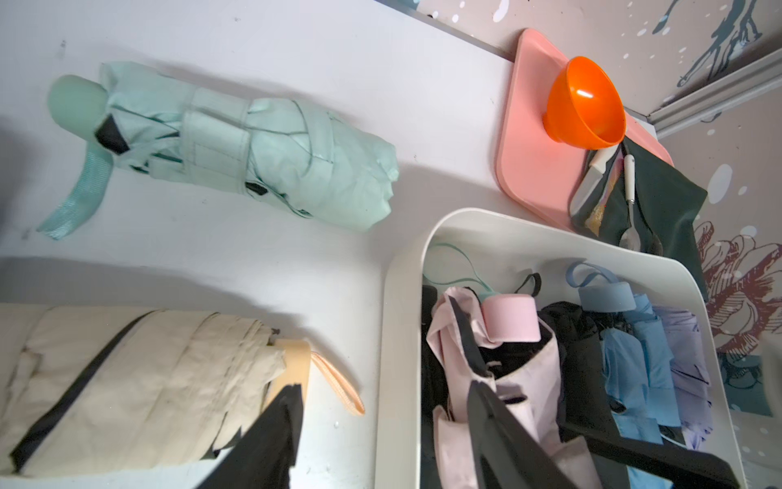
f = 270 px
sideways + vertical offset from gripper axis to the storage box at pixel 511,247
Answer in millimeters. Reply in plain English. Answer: The sideways and vertical offset from the gripper's axis to the storage box at pixel 511,247 is 122 millimetres right and 39 millimetres down.
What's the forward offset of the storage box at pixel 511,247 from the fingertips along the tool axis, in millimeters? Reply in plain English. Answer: 172 millimetres or so.
